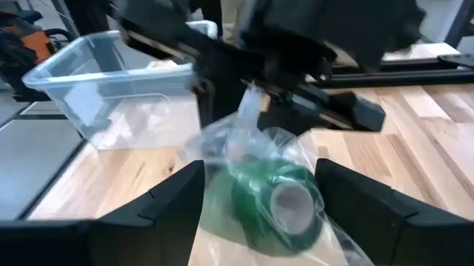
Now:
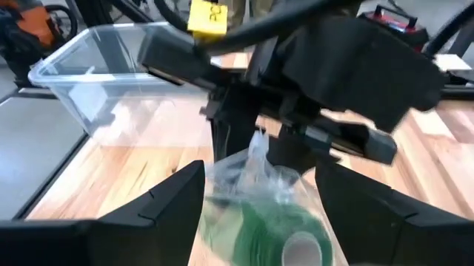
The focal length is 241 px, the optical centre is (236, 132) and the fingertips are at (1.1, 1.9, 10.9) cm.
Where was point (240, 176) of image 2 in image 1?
[230, 135]
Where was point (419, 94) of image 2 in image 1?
[397, 24]
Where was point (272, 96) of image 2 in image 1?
[255, 59]
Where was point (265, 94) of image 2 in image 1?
[248, 58]
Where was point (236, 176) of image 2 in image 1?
[226, 136]
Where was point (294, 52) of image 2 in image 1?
[273, 2]
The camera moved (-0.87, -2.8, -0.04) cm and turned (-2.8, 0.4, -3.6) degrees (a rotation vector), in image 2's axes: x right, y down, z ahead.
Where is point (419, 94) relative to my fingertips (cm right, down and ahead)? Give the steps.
In image 1: (397, 24)
Lens distortion: small
With the camera's turn undone = (397, 24) rotated by (2.8, -0.4, 3.6) degrees = (405, 21)
Shift in y = 21 - 94 = -73 px
Pixels from centre = 21 - 132 = -111 px
Depth = (focal length × move down - pixels from centre × move ahead) / shift = (241 × (-2.8) - (-111) × (-0.04)) / (-73) = (-674.8 - 4.44) / (-73) = -679.24 / (-73) = 9.3 cm
Right of the camera = (x - centre x) × depth / focal length = (419 - 236) × 9.3 / 241 = 7.1 cm
Down from the camera = (y - centre y) × depth / focal length = (94 - 132) × 9.3 / 241 = -1.5 cm
Offset = (right, down, depth) - fingertips = (7.1, -1.5, 9.3) - (1.1, 1.9, 10.9) = (6.0, -3.4, -1.6) cm
Between the fingers? no
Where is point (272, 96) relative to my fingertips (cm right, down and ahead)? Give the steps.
In image 1: (255, 59)
Lens distortion: small
With the camera's turn undone = (255, 59) rotated by (2.8, -0.4, 3.6) degrees = (259, 47)
Shift in y = 47 - 96 = -49 px
Pixels from centre = 47 - 132 = -85 px
Depth = (focal length × move down - pixels from centre × move ahead) / shift = (241 × (-2.8) - (-85) × (-0.04)) / (-49) = (-674.8 - 3.4) / (-49) = -678.2 / (-49) = 13.8 cm
Right of the camera = (x - centre x) × depth / focal length = (272 - 236) × 13.8 / 241 = 2.1 cm
Down from the camera = (y - centre y) × depth / focal length = (96 - 132) × 13.8 / 241 = -2.1 cm
Offset = (right, down, depth) - fingertips = (2.1, -2.1, 13.8) - (1.1, 1.9, 10.9) = (1.0, -4.0, 2.9) cm
Between the fingers? no
